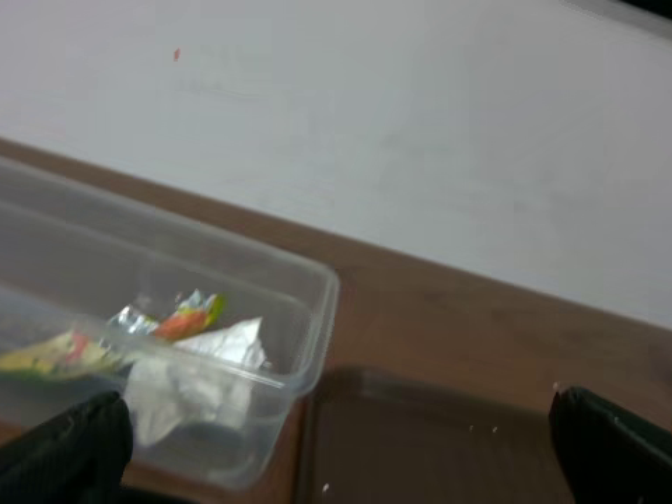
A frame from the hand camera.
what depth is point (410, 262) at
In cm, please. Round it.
I'd estimate 63 centimeters.

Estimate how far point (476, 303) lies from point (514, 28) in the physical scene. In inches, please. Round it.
The distance is about 13 inches.

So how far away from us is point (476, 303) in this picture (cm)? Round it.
Around 58 centimeters.

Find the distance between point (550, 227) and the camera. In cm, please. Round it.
Roughly 63 centimeters from the viewpoint.

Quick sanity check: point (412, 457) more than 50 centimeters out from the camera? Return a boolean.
False

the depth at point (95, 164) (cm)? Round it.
Roughly 60 centimeters.

